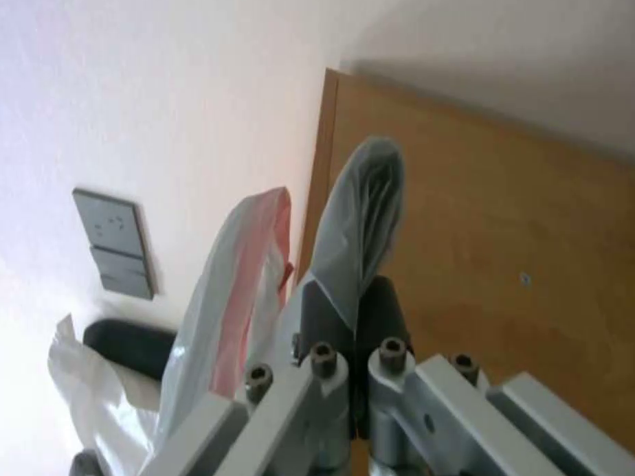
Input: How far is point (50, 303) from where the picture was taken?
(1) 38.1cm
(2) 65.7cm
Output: 2
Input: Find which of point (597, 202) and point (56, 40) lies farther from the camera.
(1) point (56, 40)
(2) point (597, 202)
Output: 1
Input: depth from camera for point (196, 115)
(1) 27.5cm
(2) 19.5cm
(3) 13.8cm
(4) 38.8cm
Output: 4
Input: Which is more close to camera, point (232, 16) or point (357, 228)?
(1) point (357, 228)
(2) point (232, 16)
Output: 1
